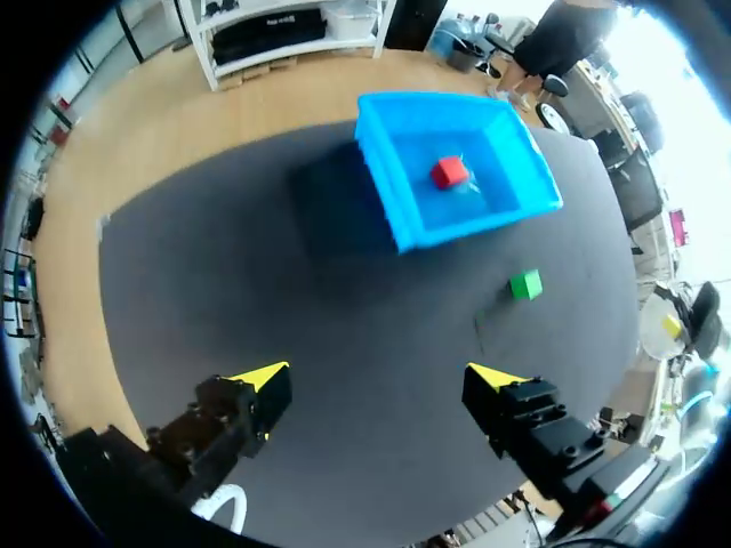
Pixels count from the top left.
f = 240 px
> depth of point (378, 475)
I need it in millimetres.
224 millimetres.
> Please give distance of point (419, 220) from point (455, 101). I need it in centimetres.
17.7 centimetres.
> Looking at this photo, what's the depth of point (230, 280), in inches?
8.6 inches.
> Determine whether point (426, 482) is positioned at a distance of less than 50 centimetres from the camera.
Yes.
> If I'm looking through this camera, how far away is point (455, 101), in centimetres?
21.6 centimetres.
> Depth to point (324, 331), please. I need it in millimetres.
232 millimetres.
